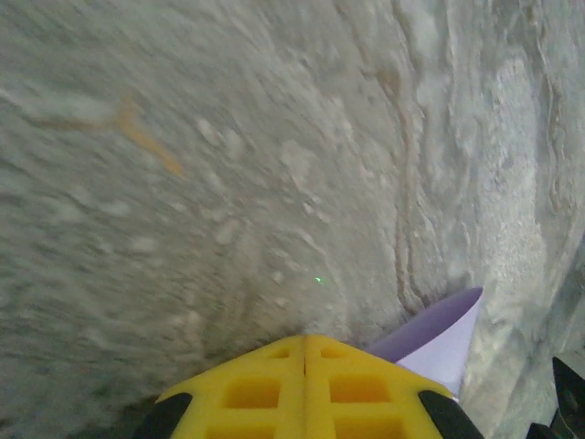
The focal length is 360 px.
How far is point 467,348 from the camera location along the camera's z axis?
0.160 m

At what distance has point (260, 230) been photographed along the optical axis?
0.076 m

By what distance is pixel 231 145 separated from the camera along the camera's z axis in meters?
0.067

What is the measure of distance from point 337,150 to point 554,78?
130 millimetres

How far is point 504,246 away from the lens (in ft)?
0.543

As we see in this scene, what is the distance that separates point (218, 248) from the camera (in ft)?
0.233

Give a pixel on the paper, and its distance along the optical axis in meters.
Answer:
(443, 334), 0.130 meters

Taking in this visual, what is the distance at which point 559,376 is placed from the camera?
18.1cm

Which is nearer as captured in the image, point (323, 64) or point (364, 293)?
point (323, 64)

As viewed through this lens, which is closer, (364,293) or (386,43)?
(386,43)

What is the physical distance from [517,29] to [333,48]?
0.088 meters

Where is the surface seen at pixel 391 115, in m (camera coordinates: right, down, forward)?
(0.025, -0.027, 0.093)

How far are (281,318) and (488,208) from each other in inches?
4.07

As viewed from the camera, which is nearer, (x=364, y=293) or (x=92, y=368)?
(x=92, y=368)

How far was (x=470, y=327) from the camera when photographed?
150 mm

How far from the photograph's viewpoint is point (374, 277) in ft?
0.350

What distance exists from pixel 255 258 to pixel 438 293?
0.288ft

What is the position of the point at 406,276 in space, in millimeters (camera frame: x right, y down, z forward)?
(36, 19, 118)
